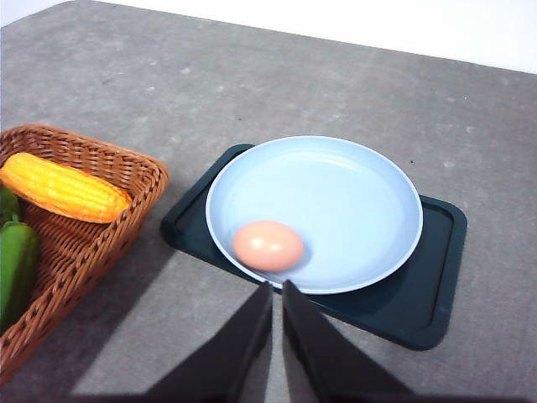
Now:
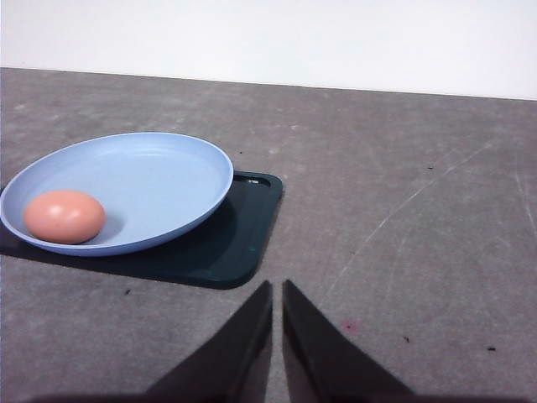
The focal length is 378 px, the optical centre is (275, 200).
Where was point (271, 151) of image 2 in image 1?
[446, 164]
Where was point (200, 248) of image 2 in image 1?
[386, 294]
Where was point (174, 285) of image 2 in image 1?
[364, 332]
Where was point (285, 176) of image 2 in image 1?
[465, 205]
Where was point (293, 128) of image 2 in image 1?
[468, 130]
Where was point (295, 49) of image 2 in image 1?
[478, 20]
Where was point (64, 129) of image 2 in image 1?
[232, 107]
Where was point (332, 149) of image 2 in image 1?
[518, 170]
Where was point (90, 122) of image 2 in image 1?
[254, 99]
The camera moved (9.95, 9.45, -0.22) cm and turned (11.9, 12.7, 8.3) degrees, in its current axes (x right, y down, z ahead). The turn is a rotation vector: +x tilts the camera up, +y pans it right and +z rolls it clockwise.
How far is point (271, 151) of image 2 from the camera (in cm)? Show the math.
Same point in image 1: (446, 164)
Lens distortion: small
Without the rotation = (446, 164) rotated by (-11.9, -12.7, -8.3) degrees = (352, 226)
Disparity in x = 352 - 271 = 81 px
Pixels from centre = 352 - 275 = 77 px
Depth = (focal length · move right - pixels from centre · move ahead) / disparity = (378 · 9.95 - 77 · (-0.22)) / 81 = (3761.1 - (-16.94)) / 81 = 3778.04 / 81 = 46.6 cm
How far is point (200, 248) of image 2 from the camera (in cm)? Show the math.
Same point in image 1: (386, 294)
Lens distortion: small
Without the rotation = (386, 294) rotated by (-11.9, -12.7, -8.3) degrees = (322, 365)
Disparity in x = 322 - 200 = 122 px
Pixels from centre = 322 - 275 = 47 px
Depth = (focal length · move right - pixels from centre · move ahead) / disparity = (378 · 9.95 - 47 · (-0.22)) / 122 = (3761.1 - (-10.34)) / 122 = 3771.44 / 122 = 30.9 cm
